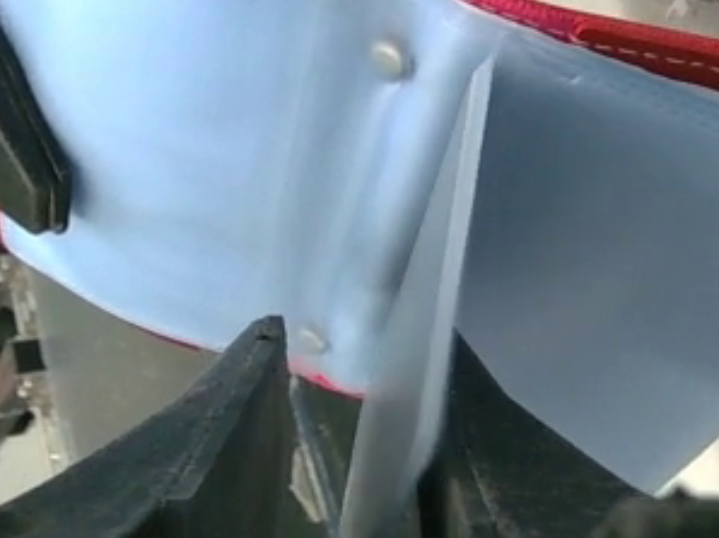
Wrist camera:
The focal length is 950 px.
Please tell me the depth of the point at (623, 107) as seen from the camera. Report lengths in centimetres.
approx. 11.7 cm

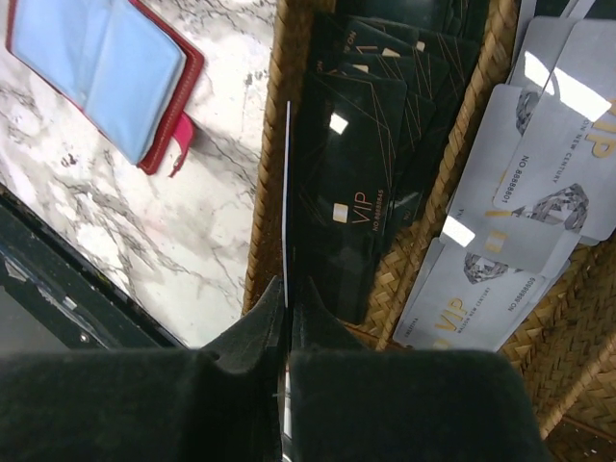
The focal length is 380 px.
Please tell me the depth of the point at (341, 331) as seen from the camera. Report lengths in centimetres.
approx. 8.9 cm

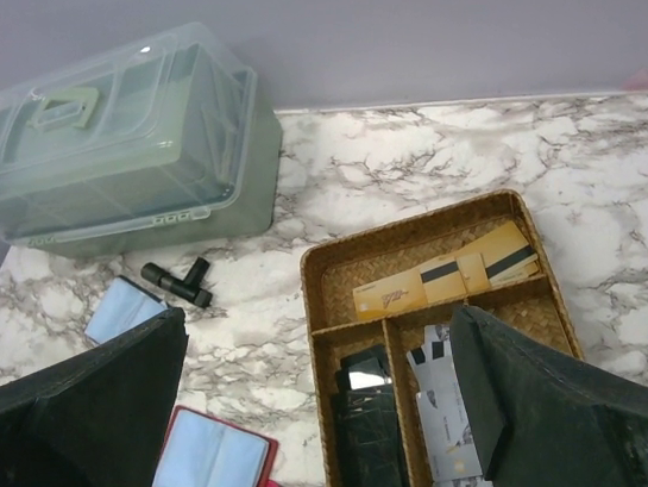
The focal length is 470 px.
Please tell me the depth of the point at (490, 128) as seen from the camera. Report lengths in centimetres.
approx. 58.6 cm

